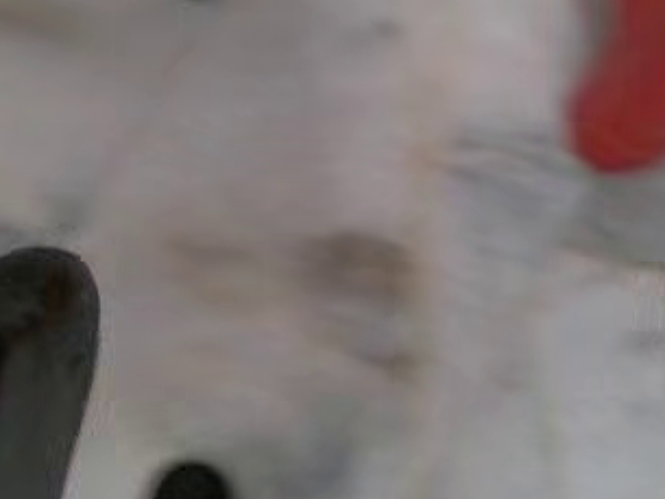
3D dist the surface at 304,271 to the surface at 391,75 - 17.2cm
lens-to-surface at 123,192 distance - 68.6cm
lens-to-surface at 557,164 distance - 67.5cm
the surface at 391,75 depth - 70.0cm
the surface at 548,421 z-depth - 64.8cm
